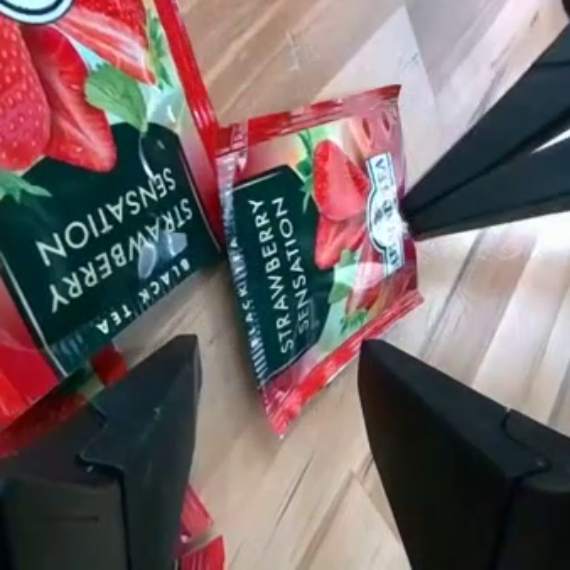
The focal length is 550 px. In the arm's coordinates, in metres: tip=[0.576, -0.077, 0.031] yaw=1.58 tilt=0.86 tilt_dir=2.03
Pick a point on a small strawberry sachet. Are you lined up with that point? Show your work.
Small strawberry sachet: at (317, 240)
Where the gripper would land if lowered vertically: (255, 361)
Error right in the image ≈ 0.016 m
Error up in the image ≈ 0.026 m
Image right, in the arm's axes = (cos(yaw), sin(yaw)) = (cos(1.58), sin(1.58)) = (-0.009, 1.000)
Image up, in the arm's axes = (-sin(yaw), cos(yaw)) = (-1.000, -0.009)
Move = error right × image right + error up × image up = 0.016 × (-0.009, 1.000) + 0.026 × (-1.000, -0.009) = (-0.026, 0.016) m
New position = tip + move = (0.576, -0.077) + (-0.026, 0.016) = (0.550, -0.061) m
Distance to move = √((-0.026)² + 0.016²) = 0.031 m
Lined up (within 0.02 m)? 0.031 ≥ 0.02, so no
